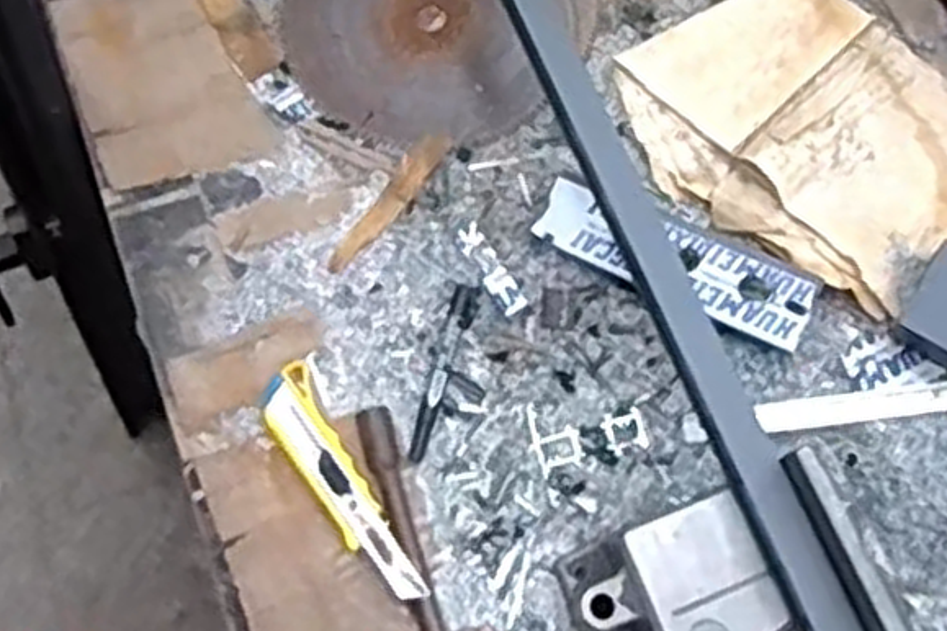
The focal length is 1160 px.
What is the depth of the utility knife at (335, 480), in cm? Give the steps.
Edges: (279, 372), (400, 601)
True span parallel to the image plane ≈ 17.4 cm
Span in pixels = √((400 - 279)² + (601 - 372)²) = 259 px
Depth = focal length × true span / span in pixels = 1160 × 17.4 / 259 = 77.9 cm
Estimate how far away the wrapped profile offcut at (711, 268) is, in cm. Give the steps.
Edges: (547, 205), (811, 318)
True span parallel to the image plane ≈ 20.9 cm
Span in pixels = √((811 - 547)² + (318 - 205)²) = 287 px
Depth = focal length × true span / span in pixels = 1160 × 20.9 / 287 = 84.5 cm
